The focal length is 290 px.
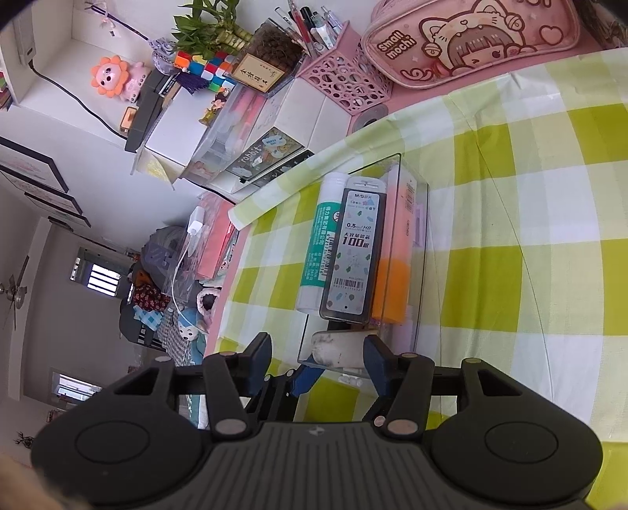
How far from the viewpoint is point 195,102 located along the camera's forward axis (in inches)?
13.85

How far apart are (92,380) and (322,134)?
5084mm

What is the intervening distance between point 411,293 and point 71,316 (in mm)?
5070

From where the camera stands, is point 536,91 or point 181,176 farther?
point 181,176

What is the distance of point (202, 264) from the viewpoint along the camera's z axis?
68.4 centimetres

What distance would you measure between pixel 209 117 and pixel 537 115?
373 mm

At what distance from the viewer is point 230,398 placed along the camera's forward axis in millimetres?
68

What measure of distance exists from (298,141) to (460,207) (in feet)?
0.65

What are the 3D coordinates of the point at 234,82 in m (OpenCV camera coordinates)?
(-0.117, -0.271, 0.342)

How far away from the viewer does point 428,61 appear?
8.52 inches

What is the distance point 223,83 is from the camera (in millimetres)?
347

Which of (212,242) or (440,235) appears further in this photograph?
(212,242)

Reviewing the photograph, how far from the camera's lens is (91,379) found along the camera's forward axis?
3416 millimetres

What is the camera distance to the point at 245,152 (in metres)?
0.35

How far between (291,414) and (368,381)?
68 millimetres

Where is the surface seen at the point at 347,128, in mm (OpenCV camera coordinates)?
(43, -192, 357)

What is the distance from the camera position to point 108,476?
3.3cm

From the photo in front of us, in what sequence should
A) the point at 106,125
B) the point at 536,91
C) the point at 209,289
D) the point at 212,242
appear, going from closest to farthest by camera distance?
the point at 536,91 < the point at 106,125 < the point at 212,242 < the point at 209,289

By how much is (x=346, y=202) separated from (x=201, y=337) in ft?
2.71

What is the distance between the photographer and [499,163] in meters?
0.18

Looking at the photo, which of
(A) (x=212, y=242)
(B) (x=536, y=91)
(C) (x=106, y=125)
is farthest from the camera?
(A) (x=212, y=242)

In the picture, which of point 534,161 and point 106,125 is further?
point 106,125

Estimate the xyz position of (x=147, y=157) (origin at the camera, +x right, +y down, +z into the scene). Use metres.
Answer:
(-0.233, -0.160, 0.335)
